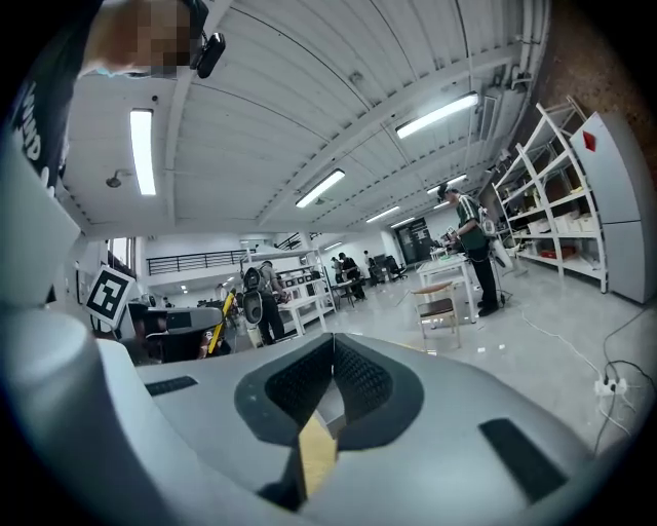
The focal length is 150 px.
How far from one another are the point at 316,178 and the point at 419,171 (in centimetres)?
266.7

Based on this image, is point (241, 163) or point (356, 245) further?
point (356, 245)

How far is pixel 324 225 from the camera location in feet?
16.877

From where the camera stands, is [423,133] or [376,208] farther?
[376,208]

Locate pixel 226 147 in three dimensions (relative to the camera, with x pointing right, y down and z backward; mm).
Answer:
(-1395, -1508, -1565)

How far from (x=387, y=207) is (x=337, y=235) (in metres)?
1.948

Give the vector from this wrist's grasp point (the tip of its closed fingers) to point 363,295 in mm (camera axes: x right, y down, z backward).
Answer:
(1058, 1062, -4744)

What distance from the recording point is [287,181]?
107.95 inches

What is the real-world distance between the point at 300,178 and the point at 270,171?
528 mm

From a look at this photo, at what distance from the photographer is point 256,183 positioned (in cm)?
250.3

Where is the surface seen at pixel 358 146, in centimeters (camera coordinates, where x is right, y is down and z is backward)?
(47.0, -194.2, -227.7)

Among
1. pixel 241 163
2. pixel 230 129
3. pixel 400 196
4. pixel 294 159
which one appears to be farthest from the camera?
pixel 400 196

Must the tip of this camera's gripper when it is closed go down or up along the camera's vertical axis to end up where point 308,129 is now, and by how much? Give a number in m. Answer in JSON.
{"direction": "up", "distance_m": 1.826}

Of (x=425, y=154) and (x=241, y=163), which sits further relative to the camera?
(x=425, y=154)

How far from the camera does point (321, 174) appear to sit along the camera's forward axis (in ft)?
9.205

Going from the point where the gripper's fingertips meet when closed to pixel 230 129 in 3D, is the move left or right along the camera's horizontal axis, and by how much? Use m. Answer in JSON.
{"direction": "left", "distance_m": 1.209}

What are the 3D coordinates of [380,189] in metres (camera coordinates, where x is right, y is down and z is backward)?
(1.239, -1.788, -3.618)

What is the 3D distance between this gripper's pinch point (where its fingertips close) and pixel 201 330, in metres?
0.177

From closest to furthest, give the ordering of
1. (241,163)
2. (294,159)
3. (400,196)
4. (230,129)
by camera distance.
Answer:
1. (230,129)
2. (241,163)
3. (294,159)
4. (400,196)

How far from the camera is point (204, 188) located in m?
2.110

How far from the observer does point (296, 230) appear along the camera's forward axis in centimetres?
455.3

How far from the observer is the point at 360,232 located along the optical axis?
516.3cm

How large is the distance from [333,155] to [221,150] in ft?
5.252

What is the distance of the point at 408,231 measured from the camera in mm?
4885

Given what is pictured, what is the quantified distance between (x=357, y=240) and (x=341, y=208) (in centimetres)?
133.3

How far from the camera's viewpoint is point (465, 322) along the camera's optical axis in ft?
4.975

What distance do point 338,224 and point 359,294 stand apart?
2.427 m
